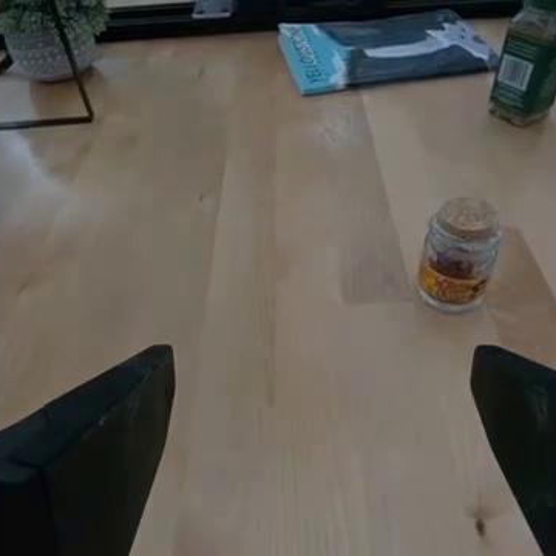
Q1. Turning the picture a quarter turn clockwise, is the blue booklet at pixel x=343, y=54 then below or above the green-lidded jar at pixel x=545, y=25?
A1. Above

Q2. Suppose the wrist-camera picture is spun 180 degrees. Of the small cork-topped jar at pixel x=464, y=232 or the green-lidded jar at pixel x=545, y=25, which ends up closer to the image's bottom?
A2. The green-lidded jar

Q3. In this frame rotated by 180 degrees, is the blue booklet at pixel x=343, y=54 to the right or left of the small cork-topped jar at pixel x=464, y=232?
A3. Right

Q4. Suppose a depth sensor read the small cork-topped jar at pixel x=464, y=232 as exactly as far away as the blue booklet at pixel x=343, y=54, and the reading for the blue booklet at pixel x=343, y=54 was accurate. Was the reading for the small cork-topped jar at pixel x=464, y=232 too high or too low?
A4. Too high

